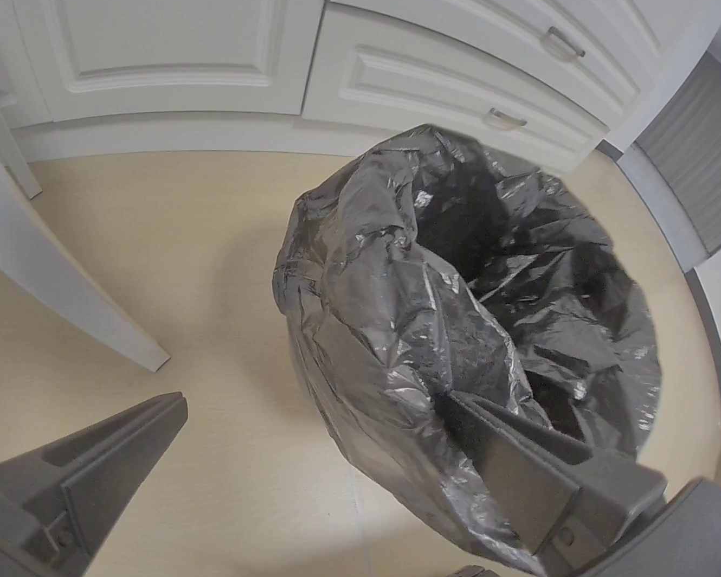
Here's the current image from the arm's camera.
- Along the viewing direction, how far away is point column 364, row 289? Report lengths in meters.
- 0.095 meters from the camera.
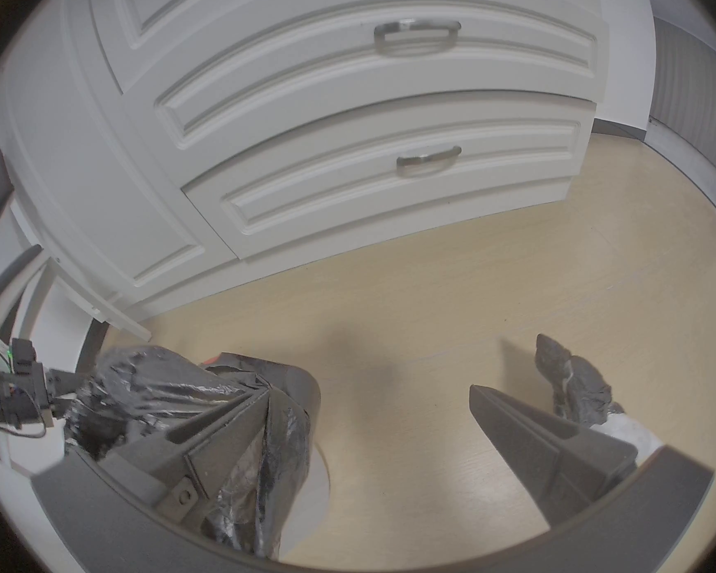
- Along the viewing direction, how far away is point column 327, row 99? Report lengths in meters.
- 0.217 meters from the camera.
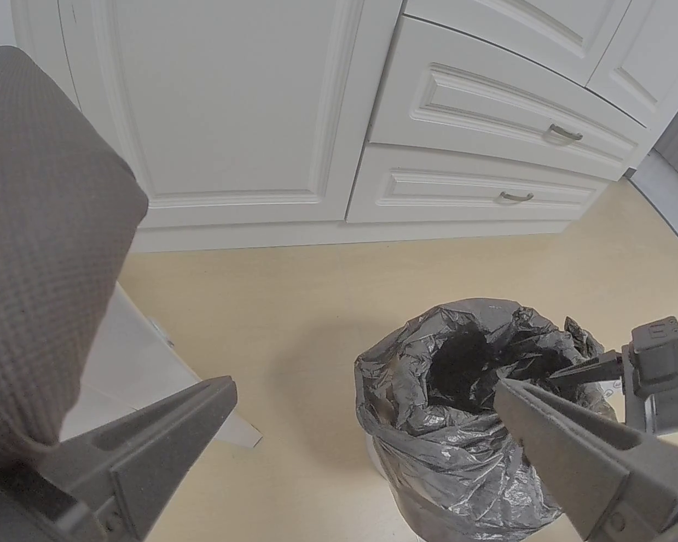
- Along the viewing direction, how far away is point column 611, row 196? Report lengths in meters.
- 1.154 meters from the camera.
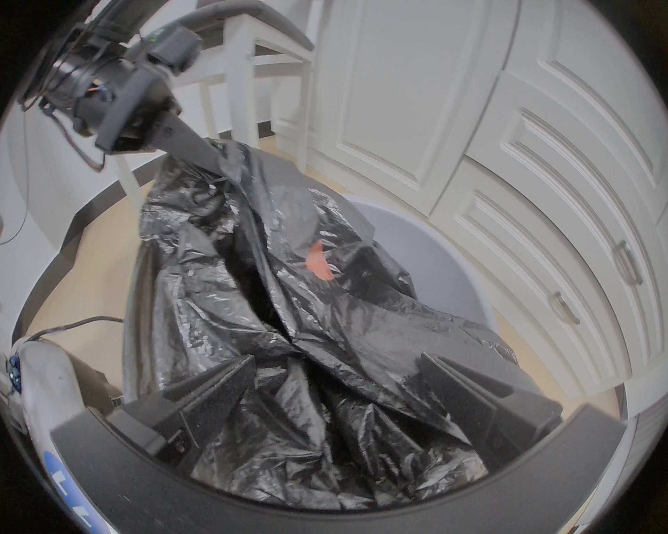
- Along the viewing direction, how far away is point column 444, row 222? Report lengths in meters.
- 0.386 meters from the camera.
